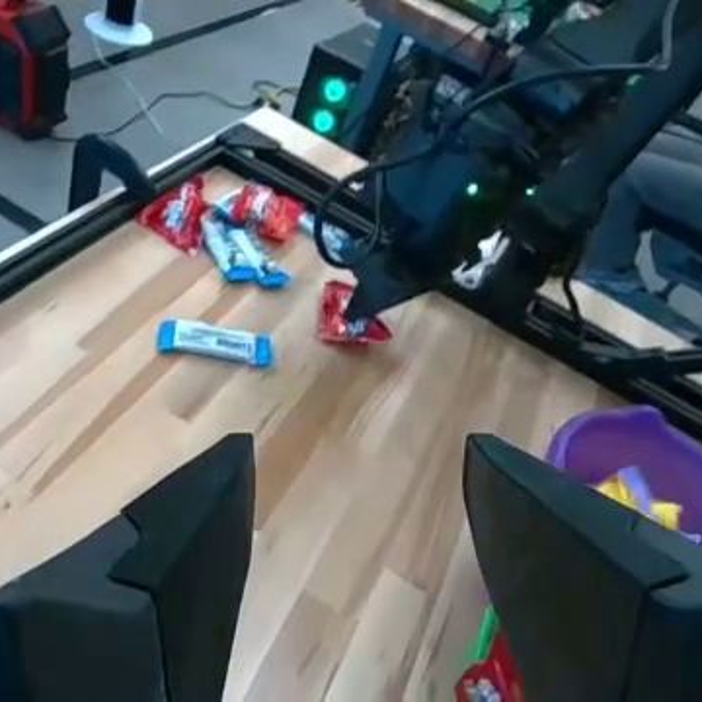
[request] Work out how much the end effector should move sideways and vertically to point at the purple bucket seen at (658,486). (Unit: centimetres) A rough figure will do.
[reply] 24 cm right, 19 cm down
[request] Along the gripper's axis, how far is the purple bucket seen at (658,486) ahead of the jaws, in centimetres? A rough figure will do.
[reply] 30 cm
